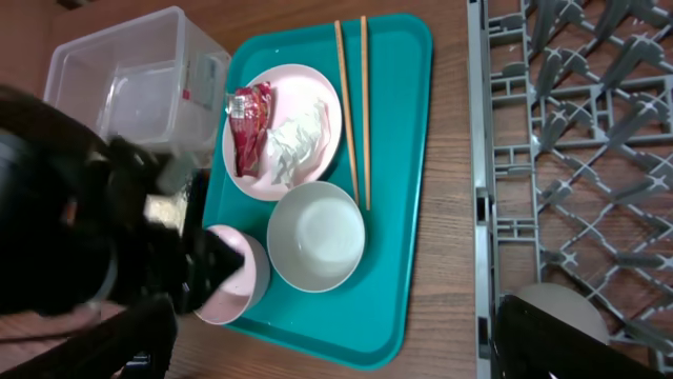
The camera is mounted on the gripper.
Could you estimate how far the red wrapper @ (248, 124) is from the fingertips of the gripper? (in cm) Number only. 41.1
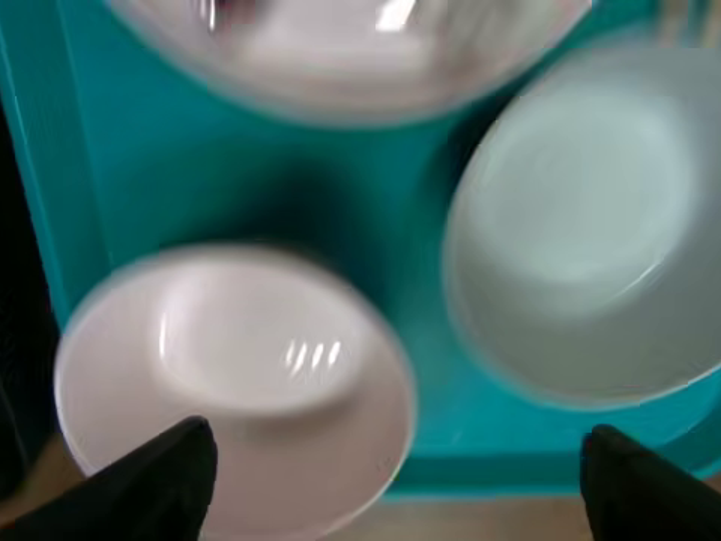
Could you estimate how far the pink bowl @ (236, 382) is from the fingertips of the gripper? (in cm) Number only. 13.5
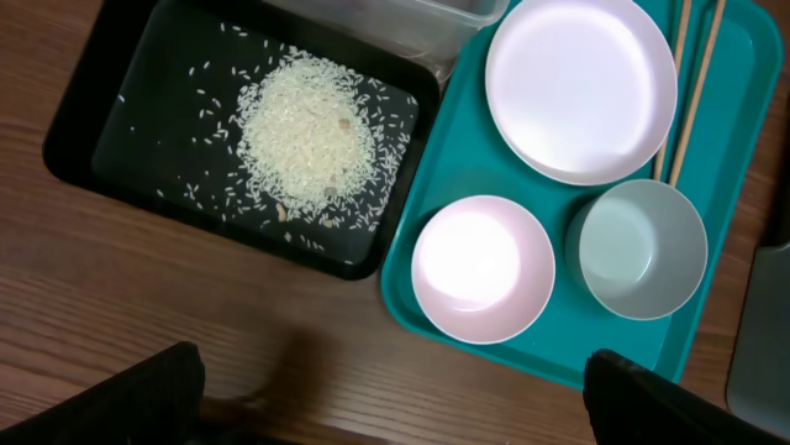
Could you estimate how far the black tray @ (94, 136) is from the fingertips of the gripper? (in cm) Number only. 35.7
